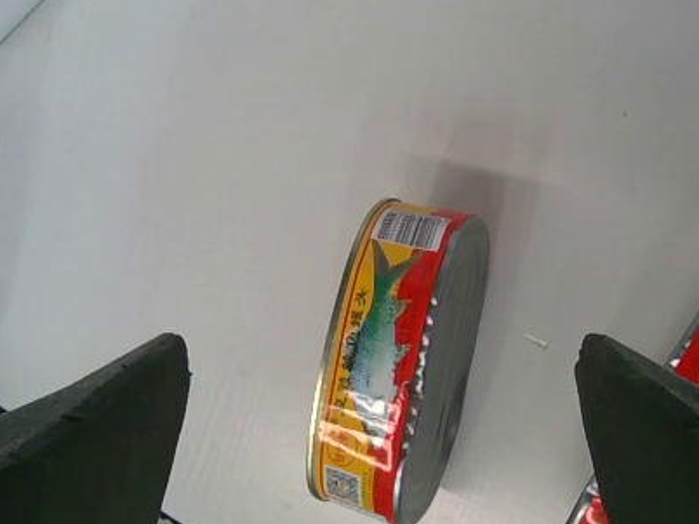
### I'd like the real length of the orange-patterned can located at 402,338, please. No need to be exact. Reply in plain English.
Tip to tip, the orange-patterned can located at 402,338 measures about 0.13 metres.

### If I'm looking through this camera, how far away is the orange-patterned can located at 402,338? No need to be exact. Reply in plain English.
From where the picture was taken, the orange-patterned can located at 402,338 is about 0.28 metres away.

